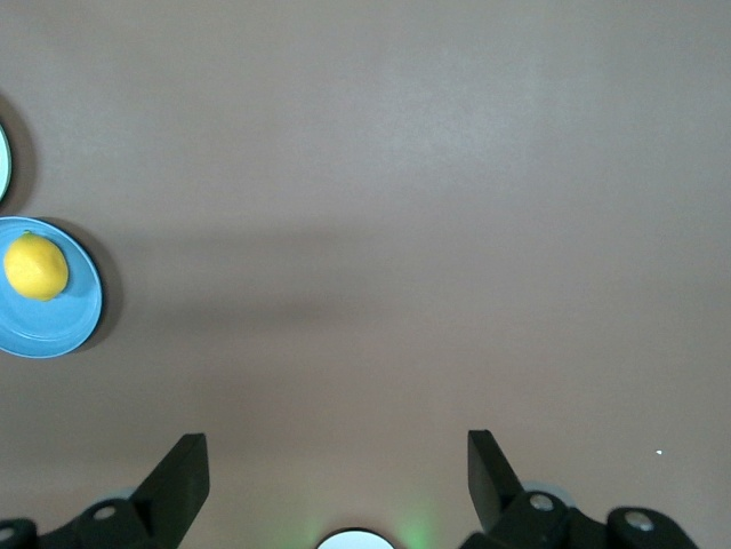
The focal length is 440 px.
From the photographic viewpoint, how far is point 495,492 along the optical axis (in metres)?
0.116

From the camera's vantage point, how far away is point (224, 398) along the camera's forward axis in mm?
658

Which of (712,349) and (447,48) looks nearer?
(447,48)

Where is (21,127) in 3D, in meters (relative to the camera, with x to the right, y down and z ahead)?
(-0.448, -0.192, 0.565)

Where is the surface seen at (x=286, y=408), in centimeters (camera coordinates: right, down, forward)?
(-12.3, 19.8, 66.1)

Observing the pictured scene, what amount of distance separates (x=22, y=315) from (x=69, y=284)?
88 mm

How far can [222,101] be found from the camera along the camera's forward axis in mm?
557

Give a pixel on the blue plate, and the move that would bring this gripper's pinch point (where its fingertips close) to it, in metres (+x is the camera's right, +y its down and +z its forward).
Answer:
(57, 329), offset (-0.433, 0.017, 0.461)

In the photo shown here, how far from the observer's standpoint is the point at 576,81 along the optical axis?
54.9cm

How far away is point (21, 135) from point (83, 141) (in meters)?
0.080

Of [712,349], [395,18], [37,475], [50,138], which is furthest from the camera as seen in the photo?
[37,475]

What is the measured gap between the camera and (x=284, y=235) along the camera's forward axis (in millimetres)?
598

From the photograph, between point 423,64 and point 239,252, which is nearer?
point 423,64

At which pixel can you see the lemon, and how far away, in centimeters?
(37, 267), 55.1 centimeters

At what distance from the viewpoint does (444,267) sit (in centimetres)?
60.8

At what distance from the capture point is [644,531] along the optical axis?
0.300 ft

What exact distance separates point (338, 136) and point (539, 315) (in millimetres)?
370

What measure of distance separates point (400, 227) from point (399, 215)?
1.5cm

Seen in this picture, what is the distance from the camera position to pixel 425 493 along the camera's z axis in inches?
27.44
